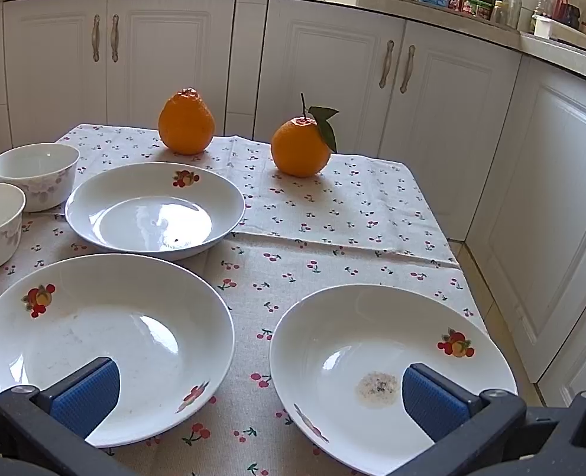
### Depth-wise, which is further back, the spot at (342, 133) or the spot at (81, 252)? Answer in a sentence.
The farther one is the spot at (342, 133).

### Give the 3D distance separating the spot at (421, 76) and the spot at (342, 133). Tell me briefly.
Straight line: 11.4 in.

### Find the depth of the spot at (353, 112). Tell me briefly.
Roughly 48.6 in.

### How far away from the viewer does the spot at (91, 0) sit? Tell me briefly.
40.9 in or so.

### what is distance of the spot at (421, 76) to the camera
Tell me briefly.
46.1 in from the camera.

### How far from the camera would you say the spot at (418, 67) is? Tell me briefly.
Roughly 45.5 in from the viewpoint.

